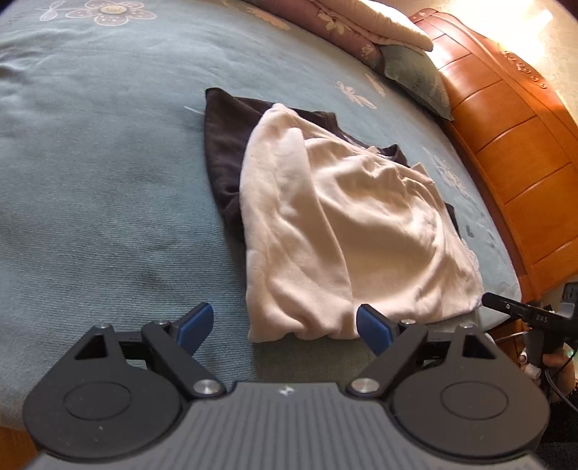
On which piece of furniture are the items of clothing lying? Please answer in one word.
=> Bed
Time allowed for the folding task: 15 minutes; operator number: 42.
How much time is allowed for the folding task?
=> The folding task is allowed 15 minutes.
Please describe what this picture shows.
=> A black gripper with two fingers is positioned before a cream garment and a dark garment lying on a bed with a blue-green floral cover, with another black device partly visible at the right.
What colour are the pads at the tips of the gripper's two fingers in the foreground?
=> The pads are blue.
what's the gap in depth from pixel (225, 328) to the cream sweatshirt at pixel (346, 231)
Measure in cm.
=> 7.0
